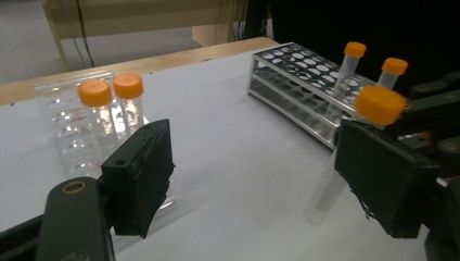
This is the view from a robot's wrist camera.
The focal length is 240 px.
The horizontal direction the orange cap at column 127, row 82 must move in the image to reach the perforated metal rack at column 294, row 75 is right.
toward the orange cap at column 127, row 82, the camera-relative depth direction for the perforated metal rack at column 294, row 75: closer
